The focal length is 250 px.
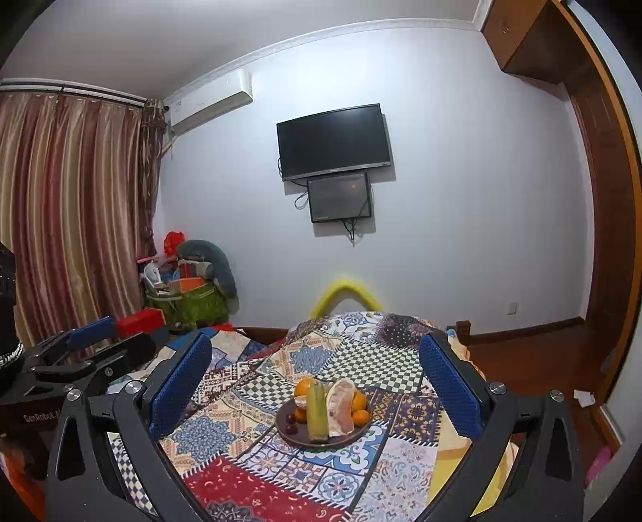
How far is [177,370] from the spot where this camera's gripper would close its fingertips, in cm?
7.3

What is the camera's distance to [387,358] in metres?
0.647

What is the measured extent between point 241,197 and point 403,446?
1820 mm

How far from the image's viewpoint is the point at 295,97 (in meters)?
1.511

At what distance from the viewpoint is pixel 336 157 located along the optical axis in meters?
1.461

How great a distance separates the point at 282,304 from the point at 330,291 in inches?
15.81

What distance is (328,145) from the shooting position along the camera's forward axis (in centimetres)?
145.8

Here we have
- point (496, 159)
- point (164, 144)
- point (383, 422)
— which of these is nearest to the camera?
point (383, 422)

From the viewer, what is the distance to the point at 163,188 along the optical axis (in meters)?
2.011

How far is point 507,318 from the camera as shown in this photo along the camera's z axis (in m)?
1.380

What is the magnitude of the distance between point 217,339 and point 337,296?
0.858 m

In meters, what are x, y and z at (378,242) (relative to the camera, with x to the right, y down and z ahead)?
(0.420, -0.157, 1.569)

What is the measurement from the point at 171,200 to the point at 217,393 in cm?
205.5

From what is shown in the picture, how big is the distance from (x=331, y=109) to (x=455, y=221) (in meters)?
1.124

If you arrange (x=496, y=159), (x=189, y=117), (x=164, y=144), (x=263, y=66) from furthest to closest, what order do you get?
1. (x=164, y=144)
2. (x=189, y=117)
3. (x=263, y=66)
4. (x=496, y=159)

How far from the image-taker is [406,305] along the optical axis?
1.595 metres

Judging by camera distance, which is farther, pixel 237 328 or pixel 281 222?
pixel 281 222

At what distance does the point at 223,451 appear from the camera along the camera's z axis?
0.341 meters

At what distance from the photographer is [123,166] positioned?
5.067ft

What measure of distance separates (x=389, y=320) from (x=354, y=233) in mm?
873

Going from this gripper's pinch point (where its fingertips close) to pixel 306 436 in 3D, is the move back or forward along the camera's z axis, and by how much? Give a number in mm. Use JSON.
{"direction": "forward", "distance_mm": 258}

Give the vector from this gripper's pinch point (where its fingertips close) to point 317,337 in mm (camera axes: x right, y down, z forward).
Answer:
(11, 191, 646)

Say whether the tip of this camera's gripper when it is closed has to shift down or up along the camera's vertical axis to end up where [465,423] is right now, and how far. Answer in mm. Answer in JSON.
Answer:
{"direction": "down", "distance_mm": 21}

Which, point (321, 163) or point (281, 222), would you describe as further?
point (281, 222)

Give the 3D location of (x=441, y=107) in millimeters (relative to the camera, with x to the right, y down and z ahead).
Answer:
(855, -1058, 1245)

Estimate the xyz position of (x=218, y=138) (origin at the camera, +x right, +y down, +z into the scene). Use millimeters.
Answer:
(-779, -1057, 1753)

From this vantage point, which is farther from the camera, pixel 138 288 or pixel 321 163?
pixel 138 288
